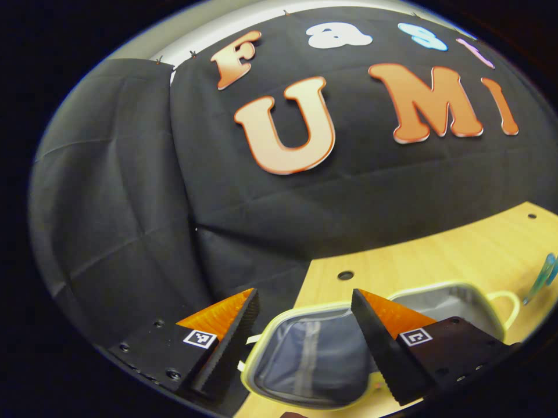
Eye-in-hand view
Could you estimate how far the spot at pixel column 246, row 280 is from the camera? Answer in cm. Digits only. 74.4
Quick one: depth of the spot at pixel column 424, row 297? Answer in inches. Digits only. 10.7
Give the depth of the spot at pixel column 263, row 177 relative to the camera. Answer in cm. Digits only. 63.1
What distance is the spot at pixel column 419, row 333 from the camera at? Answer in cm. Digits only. 5.0
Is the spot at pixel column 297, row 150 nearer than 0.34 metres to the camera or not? No.
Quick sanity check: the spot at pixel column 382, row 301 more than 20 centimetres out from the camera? No.
